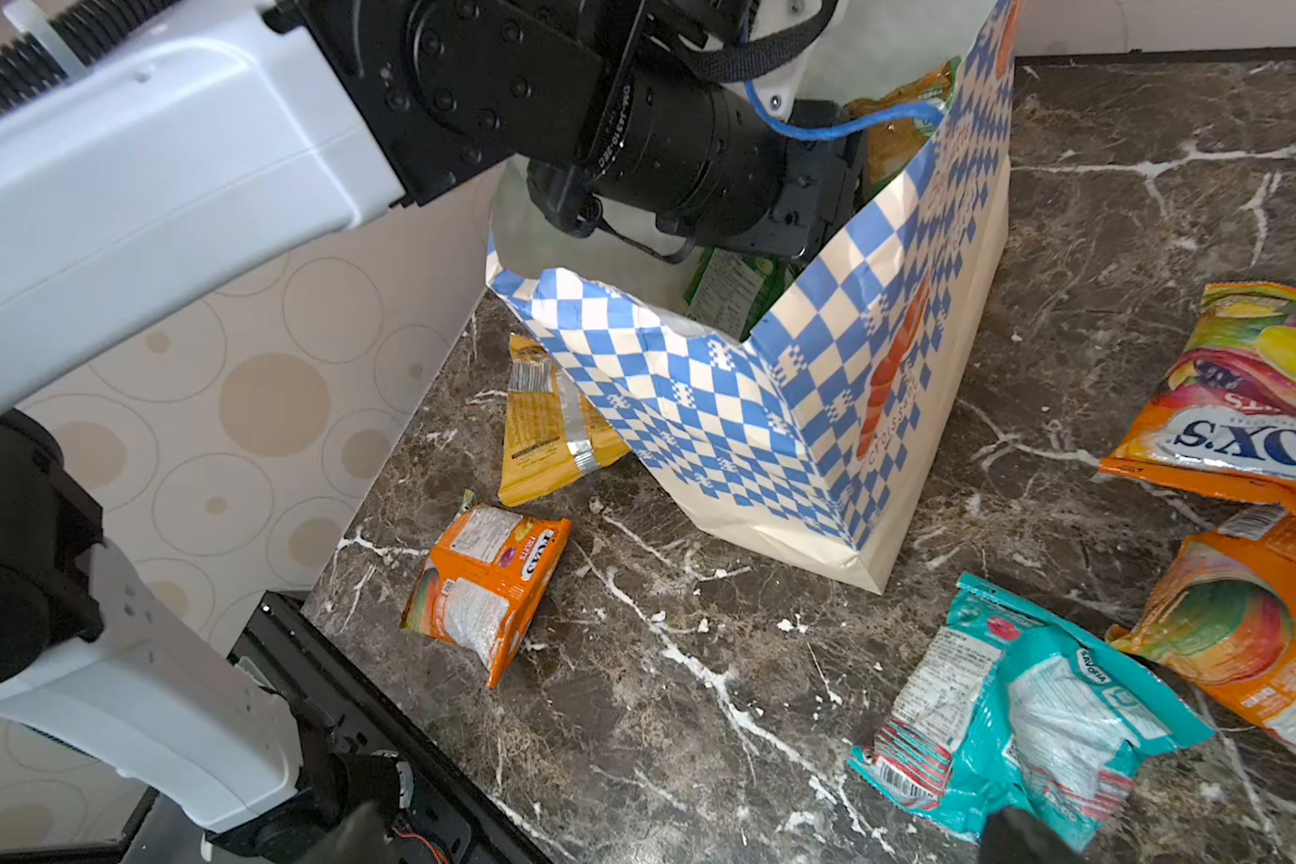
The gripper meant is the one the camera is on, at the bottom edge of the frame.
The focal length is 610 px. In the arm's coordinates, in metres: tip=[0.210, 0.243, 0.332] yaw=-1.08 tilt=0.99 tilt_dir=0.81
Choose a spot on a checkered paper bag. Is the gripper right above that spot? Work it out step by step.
Checkered paper bag: pixel (783, 427)
Where the gripper would land: (920, 827)
Offset right in the picture ≈ -0.010 m
Offset up in the picture ≈ 0.134 m
Picture right, in the arm's axes = (cos(yaw), sin(yaw)) = (cos(-1.08), sin(-1.08)) = (0.471, -0.882)
Picture up, in the arm's axes = (-sin(yaw), cos(yaw)) = (0.882, 0.471)
Move = offset right · picture right + offset up · picture up = -0.010 · (0.471, -0.882) + 0.134 · (0.882, 0.471) = (0.113, 0.072) m
New position = tip + move = (0.210, 0.243) + (0.113, 0.072) = (0.323, 0.315) m
Distance to move = √(0.113² + 0.072²) = 0.134 m
Lined up (within 0.02 m)? 0.134 ≥ 0.02, so no
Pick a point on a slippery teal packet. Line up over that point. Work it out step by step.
Slippery teal packet: pixel (1075, 713)
Where the gripper would land: (920, 827)
Offset right in the picture ≈ 0.087 m
Offset up in the picture ≈ 0.050 m
Picture right, in the arm's axes = (cos(yaw), sin(yaw)) = (cos(-1.08), sin(-1.08)) = (0.471, -0.882)
Picture up, in the arm's axes = (-sin(yaw), cos(yaw)) = (0.882, 0.471)
Move = offset right · picture right + offset up · picture up = 0.087 · (0.471, -0.882) + 0.050 · (0.882, 0.471) = (0.085, -0.053) m
New position = tip + move = (0.210, 0.243) + (0.085, -0.053) = (0.295, 0.190) m
Distance to move = √(0.085² + (-0.053)²) = 0.100 m
Lined up before the move (within 0.02 m)? 0.100 ≥ 0.02, so no
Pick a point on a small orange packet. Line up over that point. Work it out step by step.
Small orange packet: pixel (473, 602)
Where the gripper would land: (920, 827)
Offset right in the picture ≈ -0.325 m
Offset up in the picture ≈ 0.150 m
Picture right, in the arm's axes = (cos(yaw), sin(yaw)) = (cos(-1.08), sin(-1.08)) = (0.471, -0.882)
Picture up, in the arm's axes = (-sin(yaw), cos(yaw)) = (0.882, 0.471)
Move = offset right · picture right + offset up · picture up = -0.325 · (0.471, -0.882) + 0.150 · (0.882, 0.471) = (-0.021, 0.357) m
New position = tip + move = (0.210, 0.243) + (-0.021, 0.357) = (0.189, 0.600) m
Distance to move = √((-0.021)² + 0.357²) = 0.358 m
Lined up before the move (within 0.02 m)? 0.358 ≥ 0.02, so no
